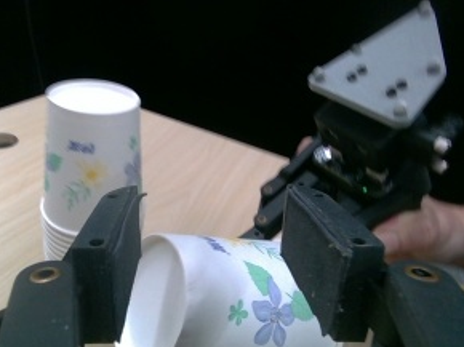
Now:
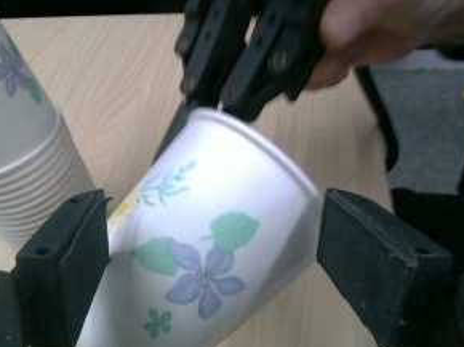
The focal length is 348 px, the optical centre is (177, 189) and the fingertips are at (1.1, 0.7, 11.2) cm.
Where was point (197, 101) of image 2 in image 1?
[263, 234]
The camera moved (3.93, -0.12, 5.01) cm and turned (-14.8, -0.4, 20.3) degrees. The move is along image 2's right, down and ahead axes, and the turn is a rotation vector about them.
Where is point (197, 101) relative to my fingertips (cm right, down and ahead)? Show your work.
Match in image 1: (263, 234)
Lens distortion: small
Without the rotation = (263, 234) rotated by (14.8, 0.4, -20.3) degrees = (261, 112)
Disparity in x = 261 − 197 = 64 px
Pixels from centre = 261 − 177 = 84 px
Depth = (focal length × move right − pixels from centre × move ahead) ÷ disparity = (348 × 3.93 − 84 × 5.01) ÷ 64 = (1367.64 − 420.84) ÷ 64 = 946.8 ÷ 64 = 14.8 cm
Right of the camera = (x − centre x) × depth ÷ focal length = (197 − 177) × 14.8 ÷ 348 = 0.9 cm
Down from the camera = (y − centre y) × depth ÷ focal length = (101 − 189) × 14.8 ÷ 348 = -3.7 cm
Offset = (right, down, depth) − fingertips = (0.9, -3.7, 14.8) − (1.1, 0.7, 11.2) = (-0.2, -4.4, 3.6) cm
Between the fingers? no
